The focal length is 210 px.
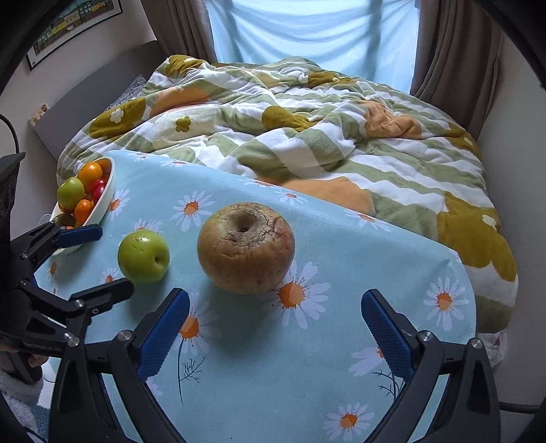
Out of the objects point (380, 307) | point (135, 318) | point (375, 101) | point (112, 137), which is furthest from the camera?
point (112, 137)

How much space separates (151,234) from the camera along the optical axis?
0.169m

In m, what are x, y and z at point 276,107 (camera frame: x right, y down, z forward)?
(0.010, -0.381, 0.555)

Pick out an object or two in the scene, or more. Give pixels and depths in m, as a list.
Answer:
- rumpled striped duvet (307, 136): 0.436 m
- table (307, 375): 0.136 m
- green apple (143, 256): 0.154 m

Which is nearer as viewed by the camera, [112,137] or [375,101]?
[375,101]

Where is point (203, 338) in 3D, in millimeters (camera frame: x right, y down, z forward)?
(-61, 92, 158)

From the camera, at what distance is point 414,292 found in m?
0.156

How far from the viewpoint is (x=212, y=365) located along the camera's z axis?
0.146 meters

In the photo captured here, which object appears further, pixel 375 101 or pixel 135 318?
pixel 375 101

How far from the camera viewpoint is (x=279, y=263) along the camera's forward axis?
134mm

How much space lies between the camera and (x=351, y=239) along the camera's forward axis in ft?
0.622

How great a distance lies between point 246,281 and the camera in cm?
13.2

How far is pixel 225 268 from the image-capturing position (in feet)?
0.421

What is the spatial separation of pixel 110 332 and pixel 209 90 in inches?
34.35

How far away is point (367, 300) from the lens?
4.04 inches

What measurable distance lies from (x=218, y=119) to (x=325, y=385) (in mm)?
717

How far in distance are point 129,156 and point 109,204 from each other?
12.6 centimetres

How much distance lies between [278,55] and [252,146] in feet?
3.652
